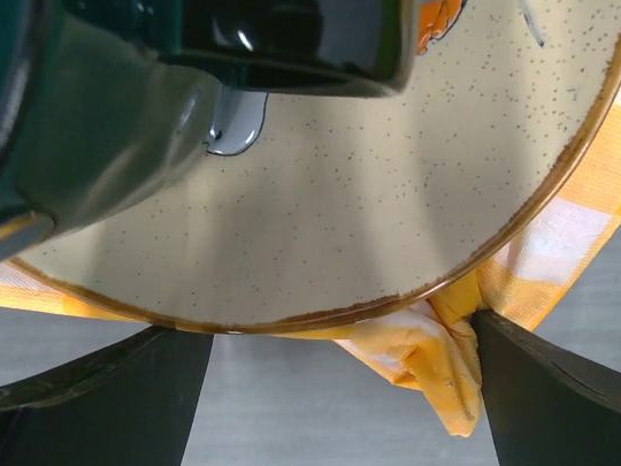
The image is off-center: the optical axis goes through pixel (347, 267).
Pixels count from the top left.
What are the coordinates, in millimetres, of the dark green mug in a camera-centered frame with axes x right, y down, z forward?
(-35, -26, 66)
